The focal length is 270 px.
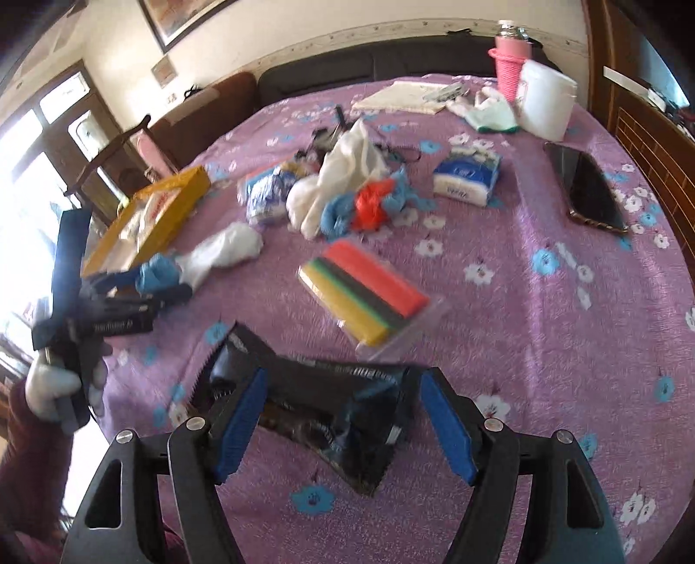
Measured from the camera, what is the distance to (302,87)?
48.32 inches

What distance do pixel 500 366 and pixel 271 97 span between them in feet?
6.136

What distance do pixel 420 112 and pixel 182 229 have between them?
42.3 centimetres

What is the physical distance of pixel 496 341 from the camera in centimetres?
14.2

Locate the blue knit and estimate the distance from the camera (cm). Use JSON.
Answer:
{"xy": [158, 269], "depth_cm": 22.3}

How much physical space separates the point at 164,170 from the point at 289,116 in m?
1.110

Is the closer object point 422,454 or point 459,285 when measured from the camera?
point 422,454

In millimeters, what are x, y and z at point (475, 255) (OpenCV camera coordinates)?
(98, -33, 179)

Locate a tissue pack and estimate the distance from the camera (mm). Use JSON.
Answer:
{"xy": [466, 176], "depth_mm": 198}

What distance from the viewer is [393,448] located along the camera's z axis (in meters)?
0.113

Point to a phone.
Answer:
(591, 191)

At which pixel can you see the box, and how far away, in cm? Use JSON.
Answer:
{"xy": [173, 203], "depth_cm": 31.9}

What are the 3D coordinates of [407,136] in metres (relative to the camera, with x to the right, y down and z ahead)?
(0.086, -0.220, 0.304)

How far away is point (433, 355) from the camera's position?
15.0 cm

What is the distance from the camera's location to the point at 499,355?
0.136 metres

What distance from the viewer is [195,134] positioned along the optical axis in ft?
3.757

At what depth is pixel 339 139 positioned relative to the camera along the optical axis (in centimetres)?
22.4

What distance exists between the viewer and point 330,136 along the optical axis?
9.38 inches

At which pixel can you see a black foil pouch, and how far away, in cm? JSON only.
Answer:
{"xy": [330, 411], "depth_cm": 11.1}

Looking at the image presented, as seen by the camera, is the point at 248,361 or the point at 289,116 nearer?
the point at 248,361

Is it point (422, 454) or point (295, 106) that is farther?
point (295, 106)

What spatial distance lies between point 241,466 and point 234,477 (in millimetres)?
10
